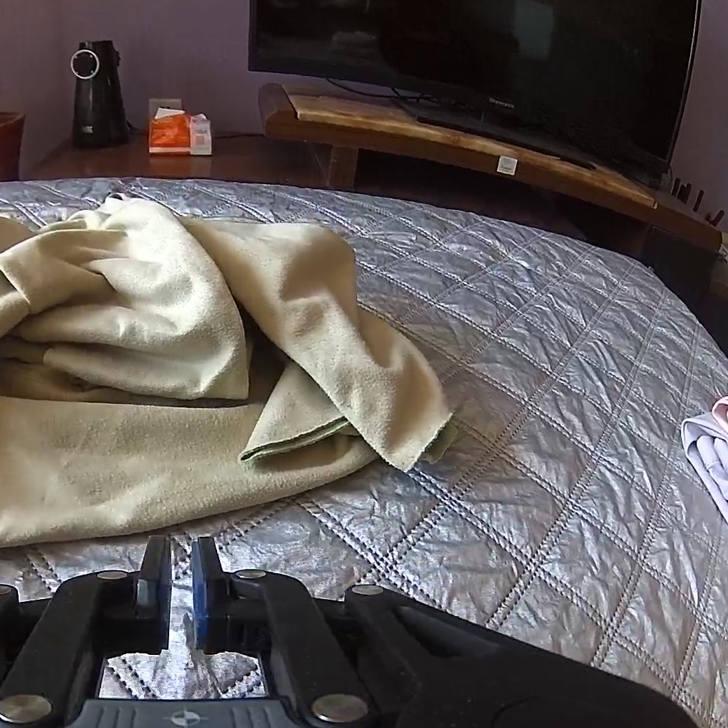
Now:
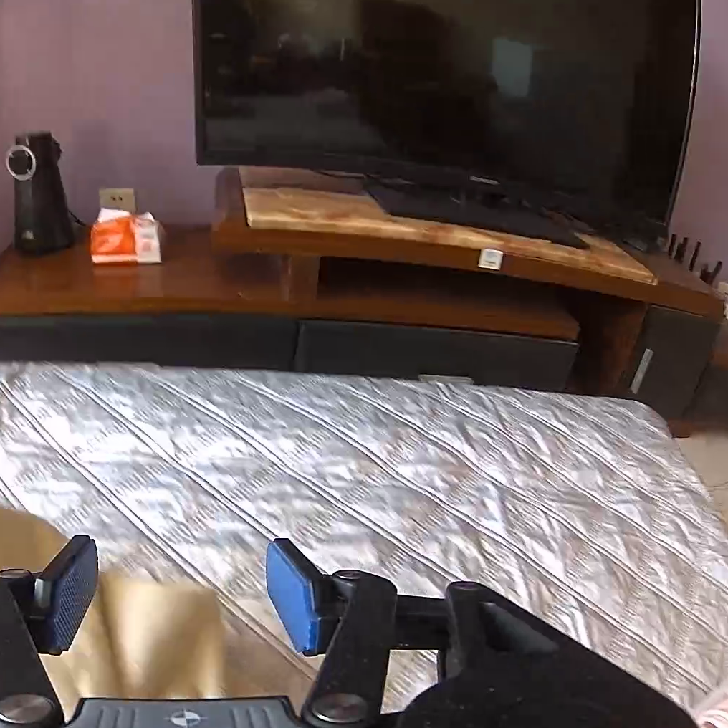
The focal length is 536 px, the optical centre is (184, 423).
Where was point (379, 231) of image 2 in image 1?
[409, 131]
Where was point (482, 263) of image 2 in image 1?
[499, 168]
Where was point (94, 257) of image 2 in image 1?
[150, 148]
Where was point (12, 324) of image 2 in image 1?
hidden
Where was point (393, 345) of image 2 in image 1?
hidden
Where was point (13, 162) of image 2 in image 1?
[78, 63]
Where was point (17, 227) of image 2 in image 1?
[76, 123]
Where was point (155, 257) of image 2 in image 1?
[207, 150]
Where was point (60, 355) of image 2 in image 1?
hidden
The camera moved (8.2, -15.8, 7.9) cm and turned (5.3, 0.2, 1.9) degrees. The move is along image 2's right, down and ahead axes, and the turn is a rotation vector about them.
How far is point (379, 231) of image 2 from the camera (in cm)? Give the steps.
Same point in image 1: (409, 131)
Lens distortion: too large to triangulate
Depth by eye ≈ 75.9 cm
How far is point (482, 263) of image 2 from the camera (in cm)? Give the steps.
Same point in image 1: (499, 168)
Lens distortion: too large to triangulate
Depth by eye ≈ 76.8 cm
